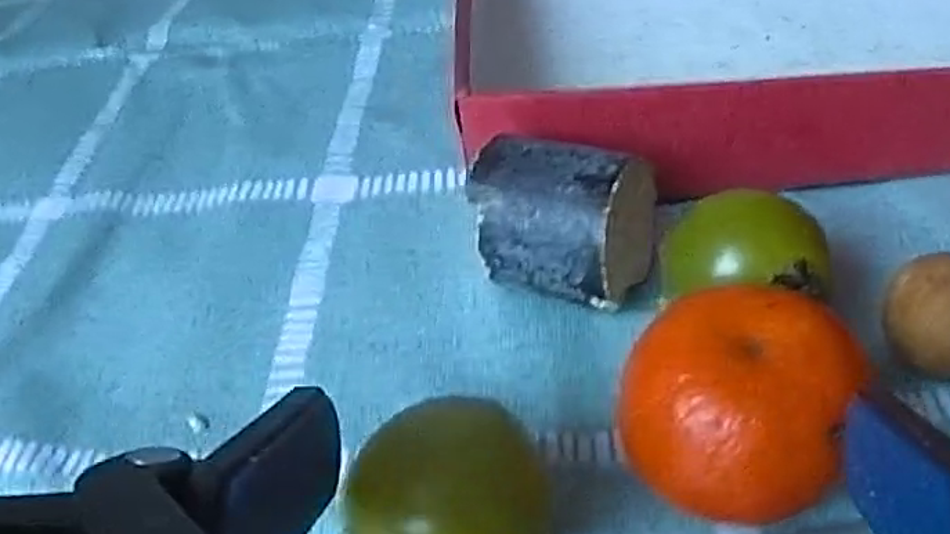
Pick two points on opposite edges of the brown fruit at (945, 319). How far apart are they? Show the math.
Physical size ≈ 2.6 cm
Edge pixels: (945, 252), (945, 381)
Size in pixels = 381 - 252 = 129 px
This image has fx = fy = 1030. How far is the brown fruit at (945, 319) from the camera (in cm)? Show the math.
Distance from the camera = focal length * physical size / size in pixels = 1030 * 2.6 / 129 = 20.8 cm
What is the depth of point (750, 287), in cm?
18.4
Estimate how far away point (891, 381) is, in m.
0.203
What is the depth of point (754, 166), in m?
0.259
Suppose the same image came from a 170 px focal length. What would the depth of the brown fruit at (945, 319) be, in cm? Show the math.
Distance from the camera = focal length * physical size / size in pixels = 170 * 2.6 / 129 = 3.4 cm
